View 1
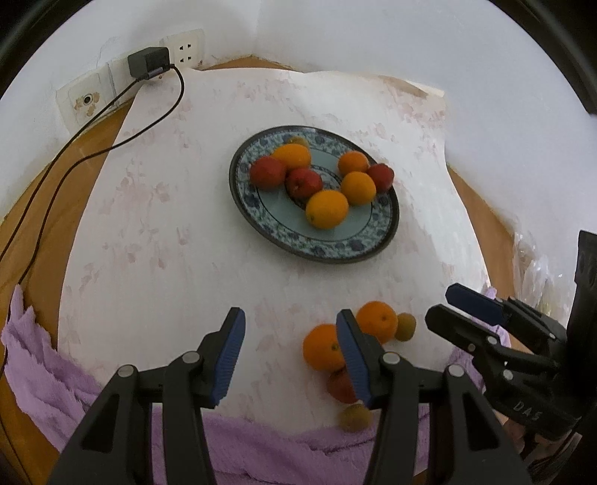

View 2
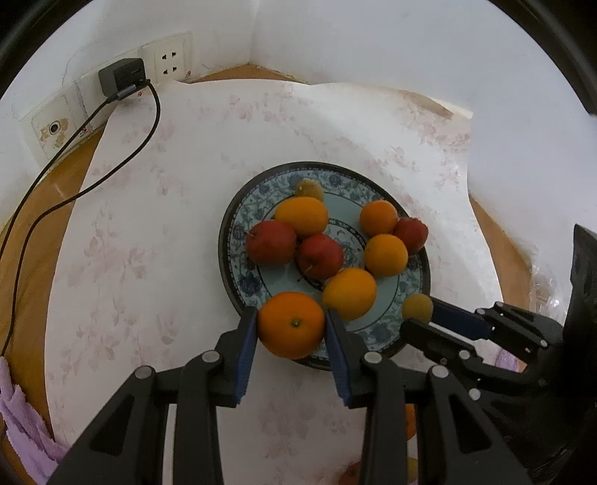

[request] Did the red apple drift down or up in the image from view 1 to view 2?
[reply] Down.
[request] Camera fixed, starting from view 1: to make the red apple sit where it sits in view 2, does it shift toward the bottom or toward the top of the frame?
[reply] Toward the bottom.
